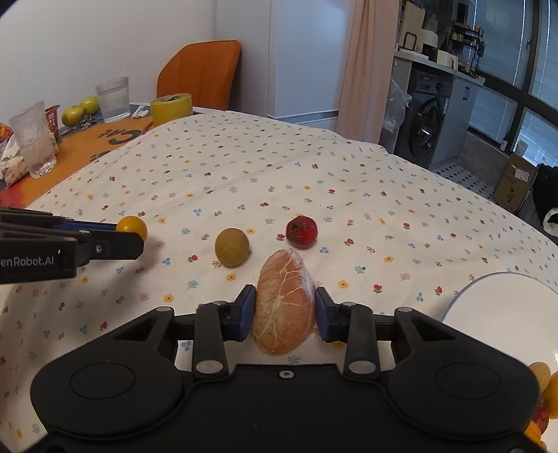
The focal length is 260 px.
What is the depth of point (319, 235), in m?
0.214
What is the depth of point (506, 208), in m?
1.579
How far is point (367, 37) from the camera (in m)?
0.789
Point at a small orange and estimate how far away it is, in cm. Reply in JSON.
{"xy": [130, 224], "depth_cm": 15.9}
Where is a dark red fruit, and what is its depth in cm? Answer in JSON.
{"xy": [301, 233], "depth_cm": 19.5}
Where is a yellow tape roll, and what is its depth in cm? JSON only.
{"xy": [171, 107], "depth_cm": 38.3}
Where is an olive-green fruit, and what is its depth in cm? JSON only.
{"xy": [231, 243], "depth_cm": 17.7}
